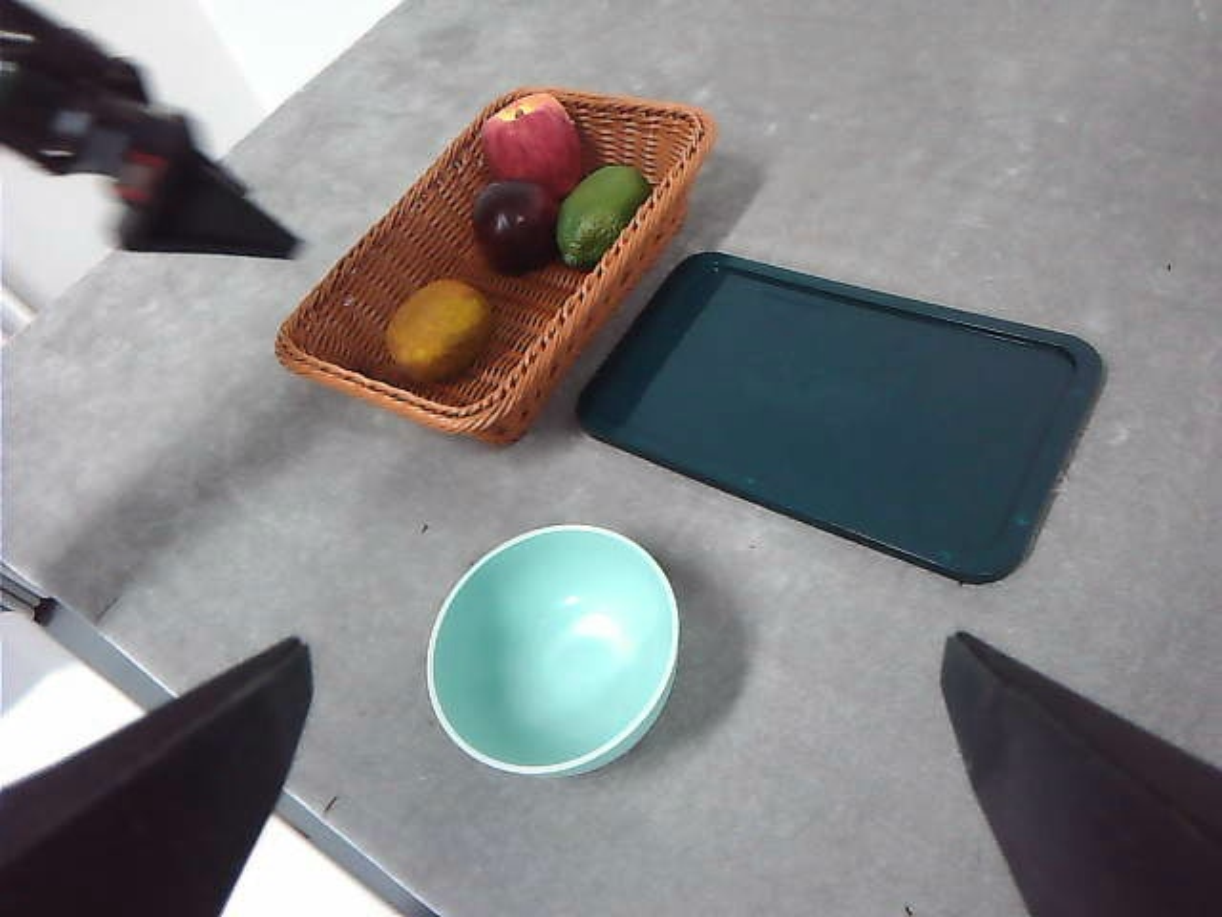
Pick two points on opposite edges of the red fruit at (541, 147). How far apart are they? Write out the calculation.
Real size: about 6.5 cm
Opposite edges: (494, 171), (576, 130)
Size in the image = sqrt((576 - 494)^2 + (171 - 130)^2) = 92 px
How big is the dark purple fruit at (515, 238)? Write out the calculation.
Real size: about 6.0 cm
Opposite edges: (515, 182), (515, 274)
Size in the image = 274 - 182 = 92 px
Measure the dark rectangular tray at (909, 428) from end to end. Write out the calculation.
Real size: about 26.7 cm
Opposite edges: (641, 315), (1056, 474)
Size in the image = sqrt((1056 - 641)^2 + (474 - 315)^2) = 444 px
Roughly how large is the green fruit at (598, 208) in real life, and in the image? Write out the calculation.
Real size: about 7.7 cm
Opposite edges: (562, 255), (631, 166)
Size in the image = sqrt((631 - 562)^2 + (255 - 166)^2) = 113 px
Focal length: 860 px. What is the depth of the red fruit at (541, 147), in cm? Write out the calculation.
Depth = focal length * real size / size in the image = 860 * 6.5 / 92 = 60.8 cm
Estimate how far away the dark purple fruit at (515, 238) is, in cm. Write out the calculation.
Depth = focal length * real size / size in the image = 860 * 6.0 / 92 = 56.1 cm
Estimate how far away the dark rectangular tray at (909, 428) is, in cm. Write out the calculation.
Depth = focal length * real size / size in the image = 860 * 26.7 / 444 = 51.7 cm
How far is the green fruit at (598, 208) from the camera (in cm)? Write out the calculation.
Depth = focal length * real size / size in the image = 860 * 7.7 / 113 = 58.6 cm
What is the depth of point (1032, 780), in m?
0.099
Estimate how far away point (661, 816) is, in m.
0.393
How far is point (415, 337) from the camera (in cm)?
53.9
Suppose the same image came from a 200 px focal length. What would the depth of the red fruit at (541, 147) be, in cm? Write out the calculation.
Depth = focal length * real size / size in the image = 200 * 6.5 / 92 = 14.1 cm
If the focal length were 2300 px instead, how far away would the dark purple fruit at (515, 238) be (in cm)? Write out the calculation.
Depth = focal length * real size / size in the image = 2300 * 6.0 / 92 = 150.0 cm
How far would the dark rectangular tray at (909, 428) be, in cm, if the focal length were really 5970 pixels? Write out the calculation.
Depth = focal length * real size / size in the image = 5970 * 26.7 / 444 = 359.0 cm
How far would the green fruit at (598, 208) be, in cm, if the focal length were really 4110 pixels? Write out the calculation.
Depth = focal length * real size / size in the image = 4110 * 7.7 / 113 = 280.1 cm
